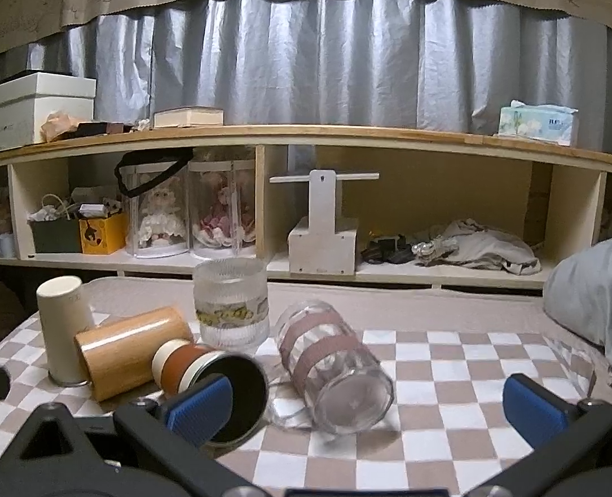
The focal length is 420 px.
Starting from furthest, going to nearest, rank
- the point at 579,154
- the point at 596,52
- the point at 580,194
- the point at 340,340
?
the point at 596,52 > the point at 580,194 > the point at 579,154 > the point at 340,340

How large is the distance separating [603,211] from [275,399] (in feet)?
3.140

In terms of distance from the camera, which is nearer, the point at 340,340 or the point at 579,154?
the point at 340,340

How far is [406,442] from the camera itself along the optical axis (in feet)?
1.050

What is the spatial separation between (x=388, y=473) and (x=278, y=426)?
0.355ft

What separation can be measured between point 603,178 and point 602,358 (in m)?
0.386

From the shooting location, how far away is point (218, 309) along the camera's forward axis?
1.217 feet

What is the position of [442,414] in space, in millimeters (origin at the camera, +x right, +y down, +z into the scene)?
(123, 153, 350)

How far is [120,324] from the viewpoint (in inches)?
15.56

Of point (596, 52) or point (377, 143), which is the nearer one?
point (377, 143)

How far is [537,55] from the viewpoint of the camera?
923 millimetres

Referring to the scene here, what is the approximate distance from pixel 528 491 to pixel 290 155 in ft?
3.363

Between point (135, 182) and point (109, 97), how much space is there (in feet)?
1.319

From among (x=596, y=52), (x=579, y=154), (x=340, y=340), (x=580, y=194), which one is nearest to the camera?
(x=340, y=340)

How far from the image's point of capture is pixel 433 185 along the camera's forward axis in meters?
0.991

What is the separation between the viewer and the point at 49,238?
3.150 ft

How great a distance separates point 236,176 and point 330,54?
1.413ft

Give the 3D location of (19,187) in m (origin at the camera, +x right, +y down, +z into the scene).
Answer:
(-0.763, -0.167, 0.908)

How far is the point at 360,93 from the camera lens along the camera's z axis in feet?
3.341

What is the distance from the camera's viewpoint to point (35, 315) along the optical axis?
55.1 cm

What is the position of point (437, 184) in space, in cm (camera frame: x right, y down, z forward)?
(32.1, -16.0, 99.0)

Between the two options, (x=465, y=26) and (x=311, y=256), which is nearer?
(x=311, y=256)

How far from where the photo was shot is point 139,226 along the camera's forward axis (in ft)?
3.059
